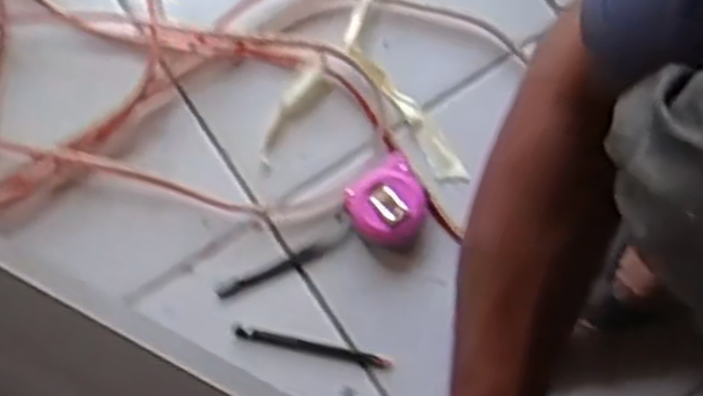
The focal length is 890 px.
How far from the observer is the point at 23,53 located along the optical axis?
2.464 ft

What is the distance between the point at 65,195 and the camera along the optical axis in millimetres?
714

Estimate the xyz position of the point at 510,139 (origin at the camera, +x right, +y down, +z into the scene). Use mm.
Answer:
(76, -28, 421)

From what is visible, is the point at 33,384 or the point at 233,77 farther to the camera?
the point at 233,77

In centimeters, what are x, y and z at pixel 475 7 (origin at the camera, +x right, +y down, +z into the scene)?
(10.3, -15.9, 73.8)

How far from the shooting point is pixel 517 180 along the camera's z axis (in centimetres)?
42.0

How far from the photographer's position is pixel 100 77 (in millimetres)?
759

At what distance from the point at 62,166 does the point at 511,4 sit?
38.8 centimetres

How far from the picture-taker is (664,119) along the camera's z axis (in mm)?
298

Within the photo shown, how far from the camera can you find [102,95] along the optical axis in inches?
30.02

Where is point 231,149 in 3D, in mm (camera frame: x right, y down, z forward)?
(-96, -39, 717)

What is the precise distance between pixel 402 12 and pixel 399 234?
0.195 m

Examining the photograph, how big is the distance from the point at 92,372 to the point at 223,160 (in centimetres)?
19.6

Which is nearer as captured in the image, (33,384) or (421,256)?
(33,384)

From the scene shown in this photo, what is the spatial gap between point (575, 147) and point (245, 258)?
0.348 metres

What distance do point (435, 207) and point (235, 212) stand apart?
15.8 centimetres

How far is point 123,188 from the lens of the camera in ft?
2.334

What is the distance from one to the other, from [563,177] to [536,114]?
0.107ft

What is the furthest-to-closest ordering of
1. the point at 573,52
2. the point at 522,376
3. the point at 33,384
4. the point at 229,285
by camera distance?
the point at 229,285 → the point at 33,384 → the point at 522,376 → the point at 573,52

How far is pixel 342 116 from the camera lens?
28.24 inches

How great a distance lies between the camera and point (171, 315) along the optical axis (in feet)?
2.237

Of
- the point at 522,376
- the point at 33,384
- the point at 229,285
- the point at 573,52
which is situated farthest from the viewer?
the point at 229,285
